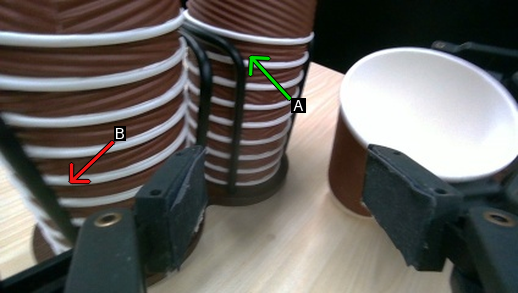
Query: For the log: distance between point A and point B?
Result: roughly 10.9 cm
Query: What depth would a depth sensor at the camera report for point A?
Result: roughly 15.6 cm
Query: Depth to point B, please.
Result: roughly 10.7 cm
